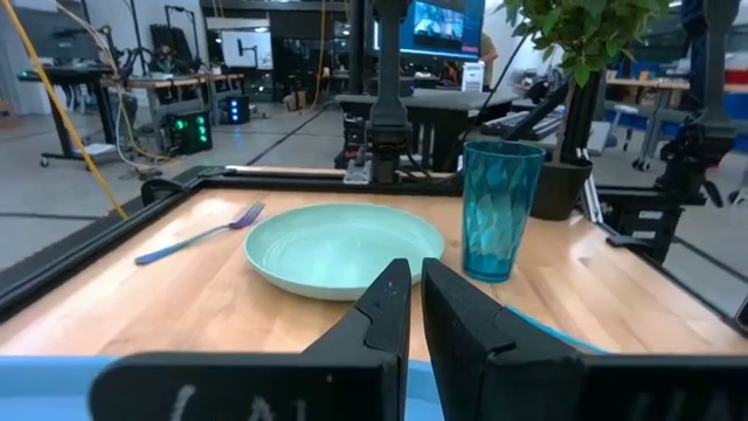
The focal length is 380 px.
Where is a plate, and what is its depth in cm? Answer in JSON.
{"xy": [320, 249], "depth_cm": 50.7}
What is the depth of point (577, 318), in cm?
38.8
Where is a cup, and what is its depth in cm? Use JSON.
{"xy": [503, 163], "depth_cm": 39.0}
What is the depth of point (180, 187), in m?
0.666
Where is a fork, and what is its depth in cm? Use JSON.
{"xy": [146, 259], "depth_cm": 47.1}
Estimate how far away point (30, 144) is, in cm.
444.7
